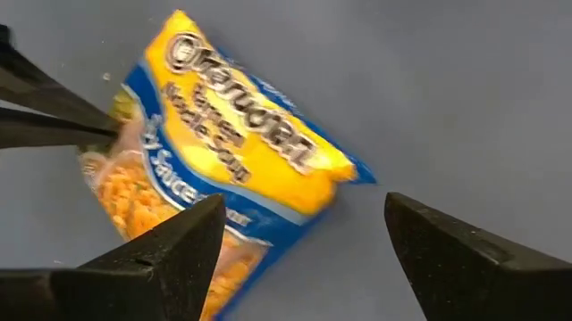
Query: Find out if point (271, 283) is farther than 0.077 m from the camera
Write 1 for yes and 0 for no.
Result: 1
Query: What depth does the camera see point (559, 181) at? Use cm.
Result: 12.5 cm.
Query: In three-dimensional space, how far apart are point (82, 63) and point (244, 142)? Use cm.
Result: 17.7 cm.
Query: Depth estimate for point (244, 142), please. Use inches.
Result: 5.2 in.
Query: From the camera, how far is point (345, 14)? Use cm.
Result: 16.2 cm.
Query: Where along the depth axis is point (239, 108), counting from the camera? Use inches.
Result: 5.3 in.
